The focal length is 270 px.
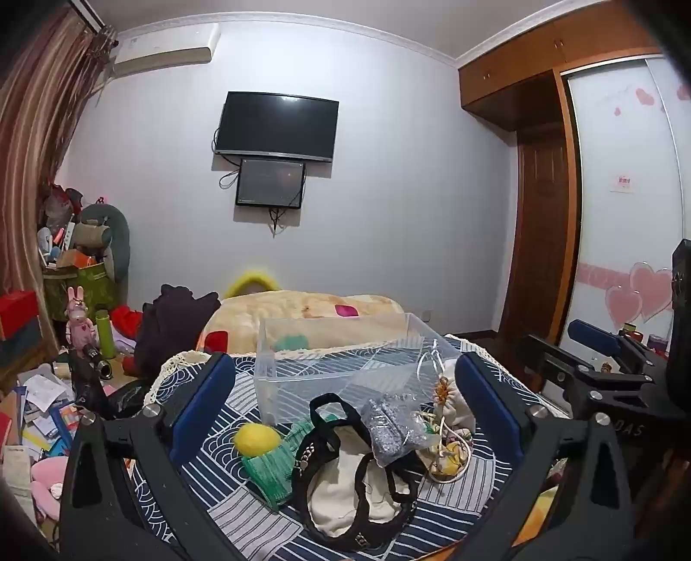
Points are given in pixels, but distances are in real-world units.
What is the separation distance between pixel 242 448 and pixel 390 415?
0.464 feet

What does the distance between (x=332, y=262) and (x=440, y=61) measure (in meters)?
2.002

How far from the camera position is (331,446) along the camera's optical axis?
0.598ft

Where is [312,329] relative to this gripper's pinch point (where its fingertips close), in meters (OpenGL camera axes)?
(-0.053, -0.044, -0.284)

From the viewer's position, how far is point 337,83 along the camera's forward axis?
1459mm

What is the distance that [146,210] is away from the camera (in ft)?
4.232

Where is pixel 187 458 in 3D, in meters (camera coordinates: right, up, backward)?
(-0.054, -0.061, -0.062)

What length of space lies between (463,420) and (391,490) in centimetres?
12.6

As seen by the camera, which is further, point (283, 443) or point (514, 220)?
point (514, 220)

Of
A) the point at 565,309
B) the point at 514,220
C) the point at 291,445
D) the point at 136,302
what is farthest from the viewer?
the point at 514,220

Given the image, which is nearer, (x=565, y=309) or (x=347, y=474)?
(x=347, y=474)

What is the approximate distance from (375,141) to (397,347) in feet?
5.158

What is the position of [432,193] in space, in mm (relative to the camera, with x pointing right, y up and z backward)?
(636, 639, -1820)

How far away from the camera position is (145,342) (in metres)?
0.597

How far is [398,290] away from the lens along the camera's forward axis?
190.7cm

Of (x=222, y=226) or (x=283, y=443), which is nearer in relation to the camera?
(x=283, y=443)

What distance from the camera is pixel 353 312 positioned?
3.050ft

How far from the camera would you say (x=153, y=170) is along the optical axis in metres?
1.250

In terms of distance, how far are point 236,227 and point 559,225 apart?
2363 mm

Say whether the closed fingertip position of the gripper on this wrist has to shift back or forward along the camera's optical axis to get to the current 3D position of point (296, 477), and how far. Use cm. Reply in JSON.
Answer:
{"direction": "forward", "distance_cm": 3.8}

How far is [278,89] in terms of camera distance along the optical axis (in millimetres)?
1368

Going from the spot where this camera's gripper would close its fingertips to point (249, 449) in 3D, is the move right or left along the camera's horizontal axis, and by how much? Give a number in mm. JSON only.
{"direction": "left", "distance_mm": 89}

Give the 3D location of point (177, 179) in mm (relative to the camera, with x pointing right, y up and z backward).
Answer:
(-1040, 618, -1319)

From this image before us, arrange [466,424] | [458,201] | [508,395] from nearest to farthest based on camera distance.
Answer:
[508,395]
[466,424]
[458,201]

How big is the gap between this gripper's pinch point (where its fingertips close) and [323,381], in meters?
0.152

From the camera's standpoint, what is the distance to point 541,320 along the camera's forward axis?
1.732 metres

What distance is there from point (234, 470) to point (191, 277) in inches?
61.23
